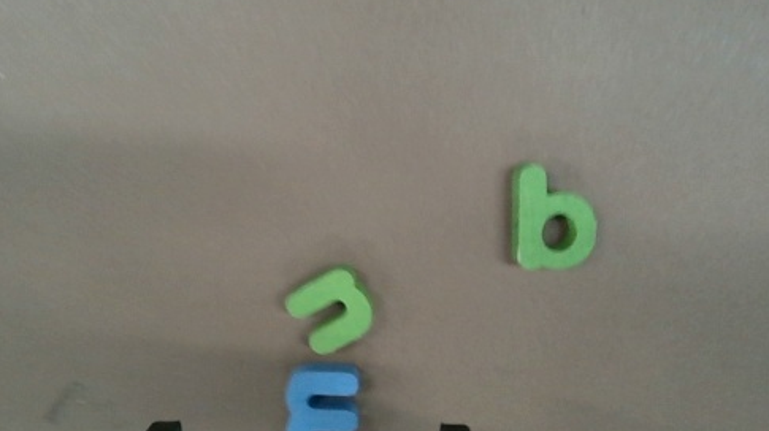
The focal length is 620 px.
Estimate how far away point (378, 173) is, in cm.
19.3
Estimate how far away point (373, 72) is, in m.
0.187
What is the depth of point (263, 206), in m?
0.197
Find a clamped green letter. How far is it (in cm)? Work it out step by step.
Location: (535, 205)
Edges: (512, 216), (595, 216)
Size in the image = 595 − 512 = 83 px
Physical size ≈ 2.5 cm
Distance = focal length × physical size / size in the image = 620 × 2.5 / 83 = 18.7 cm
